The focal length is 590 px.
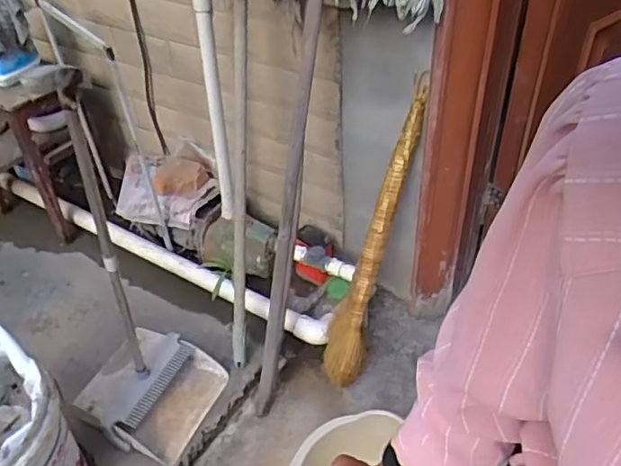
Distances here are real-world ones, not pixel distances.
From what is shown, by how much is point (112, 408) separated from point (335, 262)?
0.58 meters

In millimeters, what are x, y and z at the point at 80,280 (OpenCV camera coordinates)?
(-617, 127, 1576)

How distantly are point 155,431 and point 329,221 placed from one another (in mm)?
642

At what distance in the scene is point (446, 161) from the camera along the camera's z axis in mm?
1206

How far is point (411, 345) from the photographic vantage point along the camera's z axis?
4.793 ft

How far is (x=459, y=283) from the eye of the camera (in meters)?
1.46

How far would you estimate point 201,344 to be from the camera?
138.4 centimetres

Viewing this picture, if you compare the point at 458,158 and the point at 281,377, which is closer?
the point at 458,158

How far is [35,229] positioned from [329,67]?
3.639 ft

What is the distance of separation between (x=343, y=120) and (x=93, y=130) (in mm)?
806

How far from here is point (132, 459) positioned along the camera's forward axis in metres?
1.18

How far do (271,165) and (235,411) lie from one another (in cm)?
59.9

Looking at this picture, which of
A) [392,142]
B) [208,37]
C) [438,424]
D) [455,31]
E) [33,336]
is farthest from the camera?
[33,336]

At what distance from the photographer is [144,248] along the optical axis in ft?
5.19

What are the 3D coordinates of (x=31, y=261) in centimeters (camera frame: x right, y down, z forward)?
(-78.2, 7.9, 164.3)

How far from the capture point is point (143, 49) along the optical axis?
4.873ft

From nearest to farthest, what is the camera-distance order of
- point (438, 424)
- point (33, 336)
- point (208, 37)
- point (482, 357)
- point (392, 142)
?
point (482, 357) < point (438, 424) < point (208, 37) < point (392, 142) < point (33, 336)

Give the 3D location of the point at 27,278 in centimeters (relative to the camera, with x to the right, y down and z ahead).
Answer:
(-76.7, 12.3, 159.0)

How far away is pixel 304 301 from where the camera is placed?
1.51 m

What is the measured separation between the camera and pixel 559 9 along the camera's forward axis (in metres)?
1.12

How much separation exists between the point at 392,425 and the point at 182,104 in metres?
1.01

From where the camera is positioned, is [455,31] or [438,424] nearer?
[438,424]
